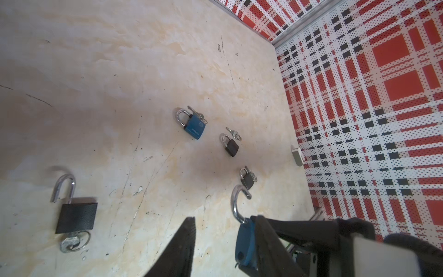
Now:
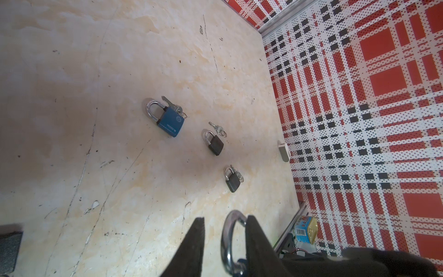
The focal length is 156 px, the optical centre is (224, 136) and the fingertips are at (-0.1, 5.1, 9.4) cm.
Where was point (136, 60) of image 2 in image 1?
[168, 77]
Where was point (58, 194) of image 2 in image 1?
[116, 178]
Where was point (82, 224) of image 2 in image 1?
[132, 203]
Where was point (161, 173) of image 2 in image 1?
[187, 169]
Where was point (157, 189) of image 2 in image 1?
[184, 182]
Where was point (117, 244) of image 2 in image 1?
[155, 222]
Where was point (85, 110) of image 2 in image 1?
[134, 117]
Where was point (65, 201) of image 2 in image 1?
[121, 185]
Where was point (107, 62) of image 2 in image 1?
[148, 80]
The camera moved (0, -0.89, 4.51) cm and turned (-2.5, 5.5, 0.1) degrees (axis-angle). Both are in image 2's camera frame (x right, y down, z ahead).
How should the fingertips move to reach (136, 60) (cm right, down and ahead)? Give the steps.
Match in image 1: (168, 77)
Lens distortion: small
Without the rotation = (168, 77) rotated by (2.5, -5.5, -0.1) degrees = (149, 67)
Shift in x = 149 - 136 = 13 px
Pixels from centre = 149 - 224 = -75 px
Depth = (focal length * move right - pixels from centre * move ahead) / shift = (156 * 0 - (-75) * 4.51) / 13 = (0 - (-338.25)) / 13 = 338.25 / 13 = 26.0 cm
Right of the camera ≈ -14.7 cm
Down from the camera ≈ -11.9 cm
Offset = (right, down, depth) - fingertips = (-14.7, -11.9, 26.0) - (-0.1, 5.1, 9.4) = (-14.6, -17.0, 16.6) cm
Would the fingertips close on that exact spot? no
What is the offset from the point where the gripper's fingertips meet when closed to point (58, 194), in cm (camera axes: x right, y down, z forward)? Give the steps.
Match in image 1: (116, 178)
Lens distortion: small
Without the rotation = (116, 178) rotated by (2.5, -5.5, -0.1) degrees = (94, 174)
Shift in x = 94 - 58 = 36 px
Pixels from centre = 94 - 224 = -130 px
Depth = (focal length * move right - pixels from centre * move ahead) / shift = (156 * 0 - (-130) * 4.51) / 36 = (0 - (-586.3)) / 36 = 586.3 / 36 = 16.3 cm
Right of the camera ≈ -17.5 cm
Down from the camera ≈ 5.6 cm
Offset = (right, down, depth) - fingertips = (-17.5, 5.6, 16.3) - (-0.1, 5.1, 9.4) = (-17.4, 0.5, 6.9) cm
Would the fingertips close on that exact spot? no
